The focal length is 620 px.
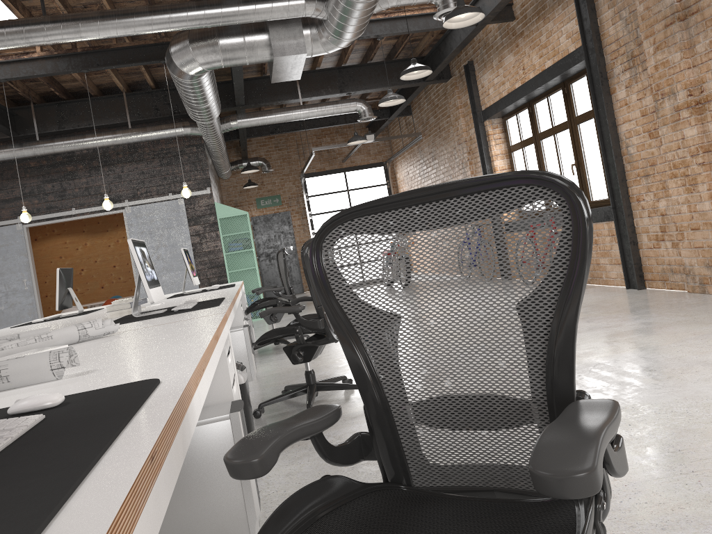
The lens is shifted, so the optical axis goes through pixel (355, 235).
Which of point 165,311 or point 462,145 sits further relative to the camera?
point 462,145

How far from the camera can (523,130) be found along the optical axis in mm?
9172

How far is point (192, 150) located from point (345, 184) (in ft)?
19.9

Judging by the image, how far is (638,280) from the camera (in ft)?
21.2

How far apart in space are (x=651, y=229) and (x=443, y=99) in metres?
5.96

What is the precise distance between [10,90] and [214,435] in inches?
360

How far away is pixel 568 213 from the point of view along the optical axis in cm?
108

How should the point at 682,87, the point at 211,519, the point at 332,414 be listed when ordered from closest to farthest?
the point at 332,414, the point at 211,519, the point at 682,87

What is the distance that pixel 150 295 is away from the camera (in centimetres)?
371

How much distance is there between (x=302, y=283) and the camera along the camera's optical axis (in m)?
15.6

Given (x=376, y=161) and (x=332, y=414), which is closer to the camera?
(x=332, y=414)

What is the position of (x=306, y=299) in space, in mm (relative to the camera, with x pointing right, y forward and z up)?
(-348, 4307, -444)

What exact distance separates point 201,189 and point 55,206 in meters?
2.32

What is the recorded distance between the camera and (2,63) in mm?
7197

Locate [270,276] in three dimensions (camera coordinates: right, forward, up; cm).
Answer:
(-215, 1541, -102)

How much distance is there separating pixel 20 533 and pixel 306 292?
590 inches

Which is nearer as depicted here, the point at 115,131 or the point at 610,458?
the point at 610,458

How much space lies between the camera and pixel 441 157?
12168mm

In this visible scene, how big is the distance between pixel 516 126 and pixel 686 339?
584 centimetres

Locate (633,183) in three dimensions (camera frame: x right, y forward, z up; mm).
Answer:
(2873, 6385, 545)

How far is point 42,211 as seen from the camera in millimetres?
9926

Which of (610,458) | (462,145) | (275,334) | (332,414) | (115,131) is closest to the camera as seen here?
(610,458)

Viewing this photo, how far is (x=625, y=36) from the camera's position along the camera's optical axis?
612 centimetres
